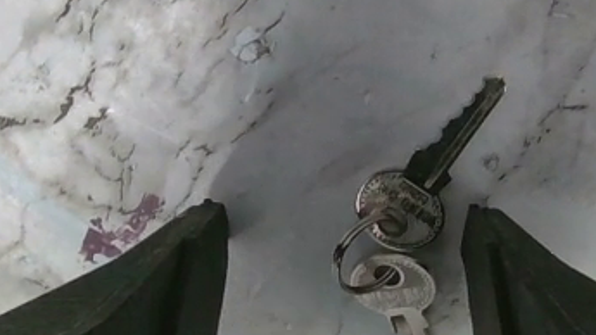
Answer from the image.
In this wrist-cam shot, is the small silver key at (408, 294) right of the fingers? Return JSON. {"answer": true}
